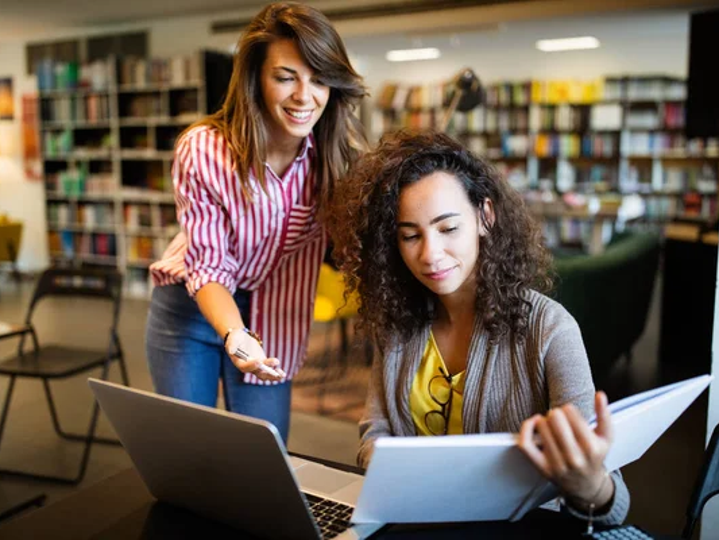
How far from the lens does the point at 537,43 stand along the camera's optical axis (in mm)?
8617

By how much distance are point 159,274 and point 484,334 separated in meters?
0.88

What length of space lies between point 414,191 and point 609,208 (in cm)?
620

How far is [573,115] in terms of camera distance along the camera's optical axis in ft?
28.4

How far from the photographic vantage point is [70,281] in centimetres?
342

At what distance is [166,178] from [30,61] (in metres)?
2.77

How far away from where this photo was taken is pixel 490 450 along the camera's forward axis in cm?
81

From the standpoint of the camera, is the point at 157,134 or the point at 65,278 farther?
the point at 157,134

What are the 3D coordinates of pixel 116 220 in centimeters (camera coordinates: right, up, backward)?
(-265, 54, -768)

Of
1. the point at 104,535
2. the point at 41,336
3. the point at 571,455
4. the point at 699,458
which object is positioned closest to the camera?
the point at 571,455

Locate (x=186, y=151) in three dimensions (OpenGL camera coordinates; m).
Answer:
(-0.40, 0.27, -1.64)

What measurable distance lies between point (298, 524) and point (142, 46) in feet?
25.1

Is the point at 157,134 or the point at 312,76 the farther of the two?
the point at 157,134

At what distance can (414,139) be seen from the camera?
136 centimetres

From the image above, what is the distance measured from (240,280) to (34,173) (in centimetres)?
759

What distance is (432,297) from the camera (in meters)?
1.44

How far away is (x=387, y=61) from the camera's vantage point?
33.1 ft

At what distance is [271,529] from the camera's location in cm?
95

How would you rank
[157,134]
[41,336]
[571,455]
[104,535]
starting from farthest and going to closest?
[157,134] > [41,336] > [104,535] > [571,455]

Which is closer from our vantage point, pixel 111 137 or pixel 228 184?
pixel 228 184

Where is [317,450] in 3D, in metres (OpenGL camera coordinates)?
(-0.20, -0.85, -3.32)

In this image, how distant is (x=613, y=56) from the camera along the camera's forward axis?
874cm

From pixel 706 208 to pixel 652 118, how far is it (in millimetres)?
1221
